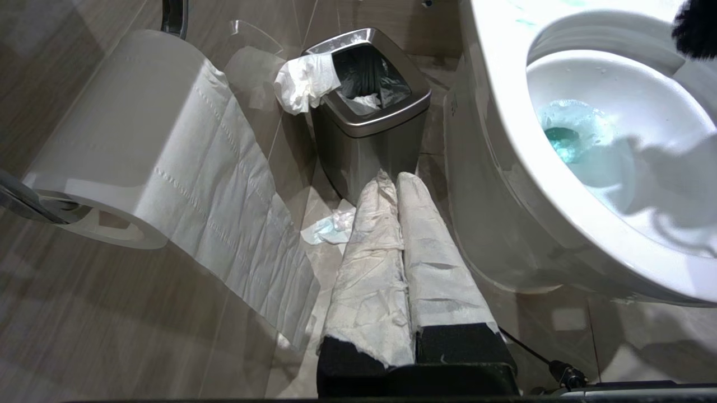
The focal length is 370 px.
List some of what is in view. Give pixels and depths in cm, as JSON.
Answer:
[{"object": "soft white paper roll", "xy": [111, 128], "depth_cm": 17.0}]

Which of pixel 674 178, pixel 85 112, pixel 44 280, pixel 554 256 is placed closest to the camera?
pixel 85 112

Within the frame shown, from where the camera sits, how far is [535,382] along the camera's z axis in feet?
2.228

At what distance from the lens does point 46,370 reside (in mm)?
233

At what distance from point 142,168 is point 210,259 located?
7.5 cm

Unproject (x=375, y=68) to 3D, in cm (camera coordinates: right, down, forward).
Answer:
(3.2, -26.9, 72.4)

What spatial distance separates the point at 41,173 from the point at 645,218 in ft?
2.071

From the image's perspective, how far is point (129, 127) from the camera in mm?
173

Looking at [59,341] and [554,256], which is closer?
[59,341]

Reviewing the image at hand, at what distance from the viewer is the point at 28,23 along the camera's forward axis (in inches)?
7.97

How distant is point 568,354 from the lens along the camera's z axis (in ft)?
2.310

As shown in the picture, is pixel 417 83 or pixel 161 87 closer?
pixel 161 87

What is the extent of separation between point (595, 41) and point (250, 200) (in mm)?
590

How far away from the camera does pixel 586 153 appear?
0.628m

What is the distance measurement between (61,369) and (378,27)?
1.079m

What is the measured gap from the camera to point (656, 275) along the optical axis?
0.335m

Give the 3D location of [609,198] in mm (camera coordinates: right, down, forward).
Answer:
(378, -7, 547)

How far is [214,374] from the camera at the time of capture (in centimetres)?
46.8
